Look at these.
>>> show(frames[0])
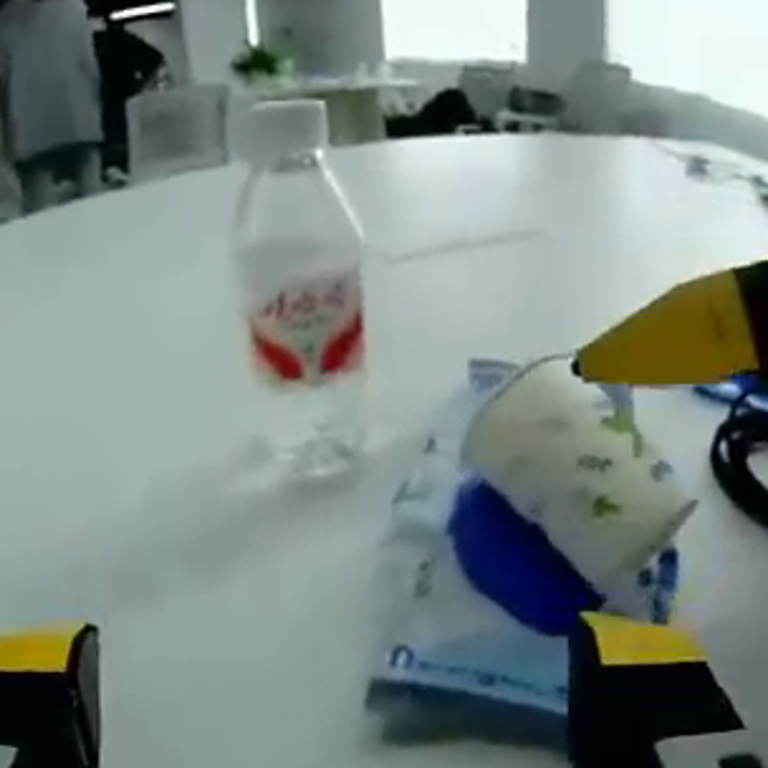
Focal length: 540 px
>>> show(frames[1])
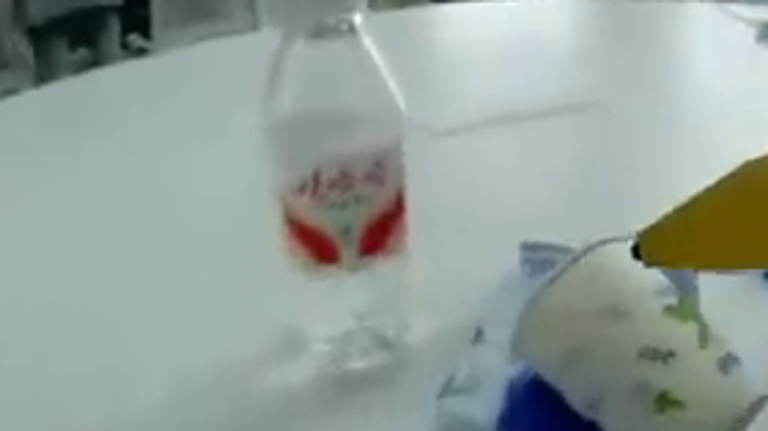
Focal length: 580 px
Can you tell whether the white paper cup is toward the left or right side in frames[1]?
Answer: right
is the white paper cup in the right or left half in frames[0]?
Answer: right
